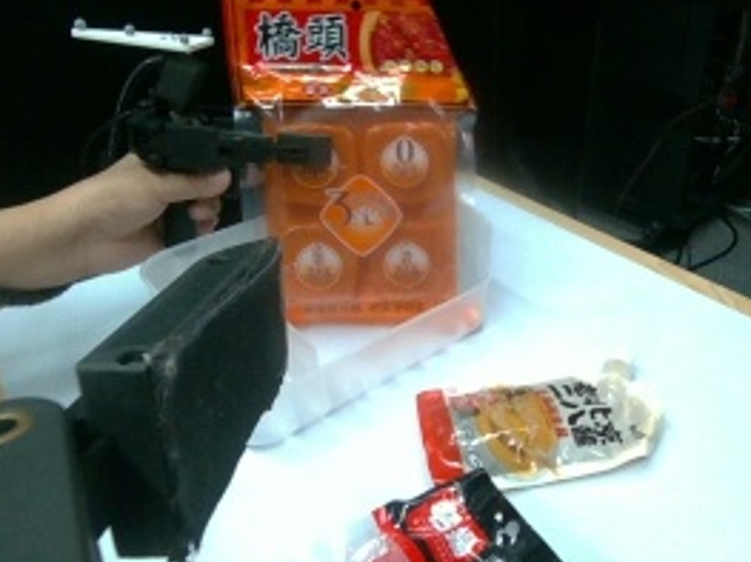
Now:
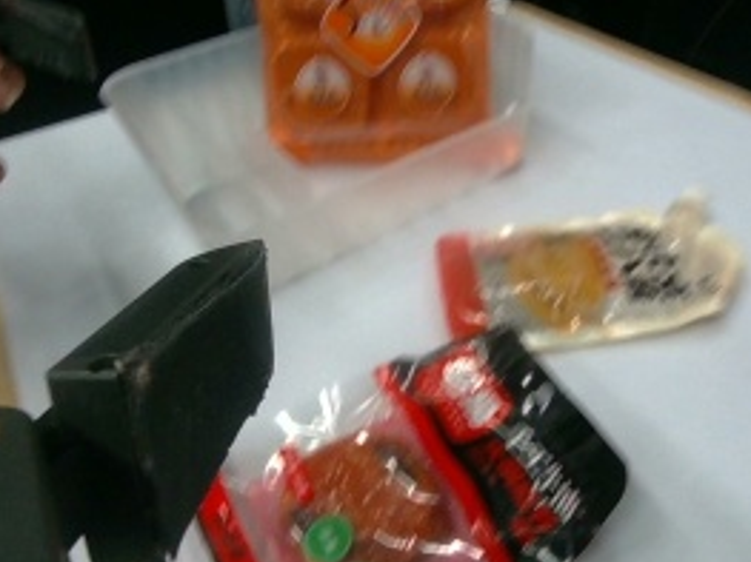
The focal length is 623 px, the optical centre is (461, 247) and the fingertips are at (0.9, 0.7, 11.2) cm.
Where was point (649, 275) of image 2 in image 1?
[591, 422]
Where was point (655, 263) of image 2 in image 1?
[595, 413]
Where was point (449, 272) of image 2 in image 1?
[429, 424]
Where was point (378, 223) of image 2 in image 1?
[367, 380]
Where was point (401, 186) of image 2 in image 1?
[386, 350]
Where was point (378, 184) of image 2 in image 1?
[368, 350]
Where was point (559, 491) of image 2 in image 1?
out of view
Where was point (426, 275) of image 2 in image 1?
[410, 427]
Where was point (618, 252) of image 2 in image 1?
[566, 403]
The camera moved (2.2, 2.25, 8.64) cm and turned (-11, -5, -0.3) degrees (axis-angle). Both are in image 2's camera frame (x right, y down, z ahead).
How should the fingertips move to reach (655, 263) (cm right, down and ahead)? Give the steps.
Match in image 1: (595, 413)
Lens distortion: small
Without the rotation = (595, 413) rotated by (11, 5, 0.3) degrees = (647, 293)
Disparity in y = 293 - 263 = 30 px
Pixels from centre = 293 - 247 = 46 px
Depth = (focal length * move down - pixels from centre * move ahead) / disparity = (623 * 2.25 - 46 * 8.64) / 30 = (1401.75 - 397.44) / 30 = 1004.31 / 30 = 33.5 cm
Right of the camera = (x - centre x) * depth / focal length = (655 - 461) * 33.5 / 623 = 10.4 cm
Down from the camera = (y - centre y) * depth / focal length = (263 - 247) * 33.5 / 623 = 0.9 cm
Offset = (right, down, depth) - fingertips = (10.4, 0.9, 33.5) - (0.9, 0.7, 11.2) = (9.5, 0.2, 22.3) cm
Between the fingers? no
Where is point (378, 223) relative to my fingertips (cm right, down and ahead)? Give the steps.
Match in image 1: (367, 380)
Lens distortion: small
Without the rotation = (367, 380) rotated by (11, 5, 0.3) degrees = (423, 257)
Disparity in x = 423 - 378 = 45 px
Pixels from centre = 423 - 461 = -38 px
Depth = (focal length * move right - pixels from centre * move ahead) / disparity = (623 * 2.2 - (-38) * 8.64) / 45 = (1370.6 - (-328.32)) / 45 = 1698.92 / 45 = 37.8 cm
Right of the camera = (x - centre x) * depth / focal length = (378 - 461) * 37.8 / 623 = -5.0 cm
Down from the camera = (y - centre y) * depth / focal length = (223 - 247) * 37.8 / 623 = -1.5 cm
Offset = (right, down, depth) - fingertips = (-5.0, -1.5, 37.8) - (0.9, 0.7, 11.2) = (-5.9, -2.2, 26.6) cm
Between the fingers? no
